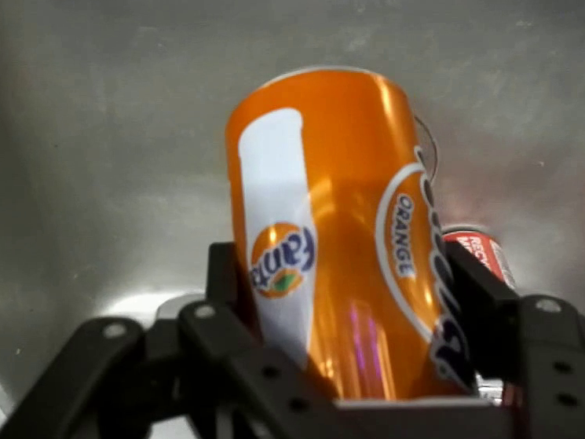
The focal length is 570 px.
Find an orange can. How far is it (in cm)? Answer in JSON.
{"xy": [334, 170], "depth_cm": 14.1}
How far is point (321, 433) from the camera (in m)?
0.079
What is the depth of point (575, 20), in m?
0.265
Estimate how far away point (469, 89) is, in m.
0.296
